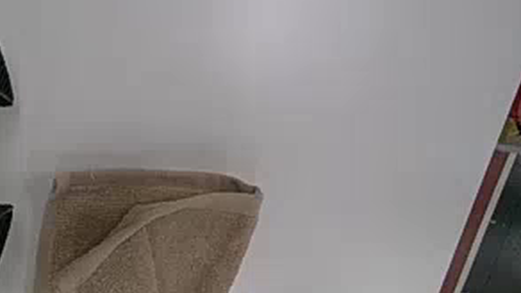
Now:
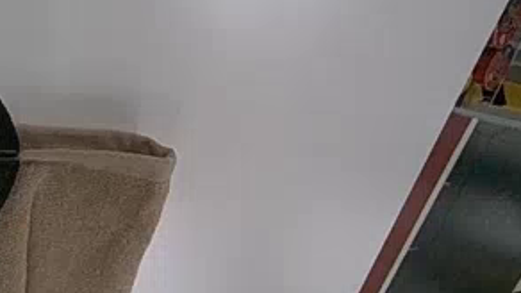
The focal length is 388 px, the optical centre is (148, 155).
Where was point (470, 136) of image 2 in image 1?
[510, 170]
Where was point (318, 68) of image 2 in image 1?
[370, 113]
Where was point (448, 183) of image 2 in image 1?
[494, 221]
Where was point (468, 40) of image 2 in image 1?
[506, 79]
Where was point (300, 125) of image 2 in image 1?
[357, 165]
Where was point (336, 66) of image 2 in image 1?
[386, 110]
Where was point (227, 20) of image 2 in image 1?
[293, 76]
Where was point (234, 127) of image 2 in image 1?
[300, 169]
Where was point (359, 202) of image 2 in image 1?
[416, 237]
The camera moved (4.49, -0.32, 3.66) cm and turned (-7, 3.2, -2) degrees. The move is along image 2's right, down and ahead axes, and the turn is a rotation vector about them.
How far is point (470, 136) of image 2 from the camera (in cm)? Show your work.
In image 1: (510, 170)
Lens distortion: too large to triangulate
Depth ≈ 248.5 cm
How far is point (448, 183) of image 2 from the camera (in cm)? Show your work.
In image 1: (494, 221)
Lens distortion: small
With the camera's turn undone = (494, 221) rotated by (7, -3.2, 2) degrees = (451, 182)
Parallax in x = 451 − 448 = 3 px, too small to triangulate
Depth ≈ 259.8 cm
